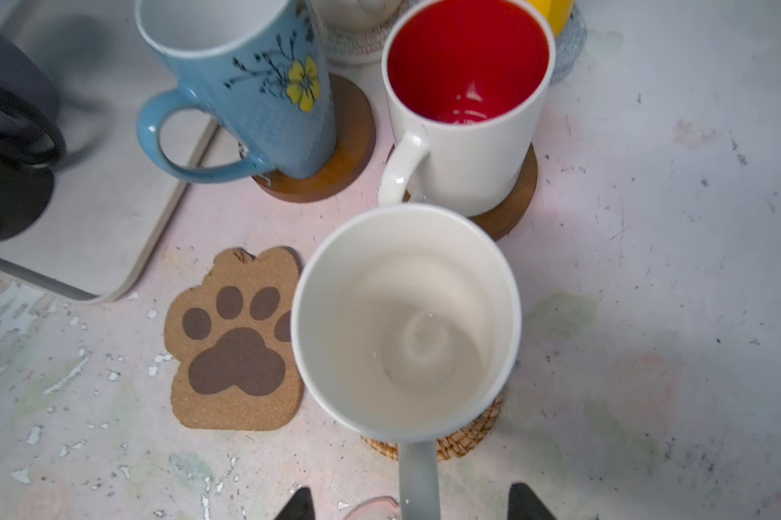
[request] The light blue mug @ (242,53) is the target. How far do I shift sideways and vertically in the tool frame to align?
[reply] It's 7.4 centimeters to the left and 11.7 centimeters up in the gripper's frame.
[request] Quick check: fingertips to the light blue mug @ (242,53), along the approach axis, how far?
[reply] About 12.7 centimeters along the axis.
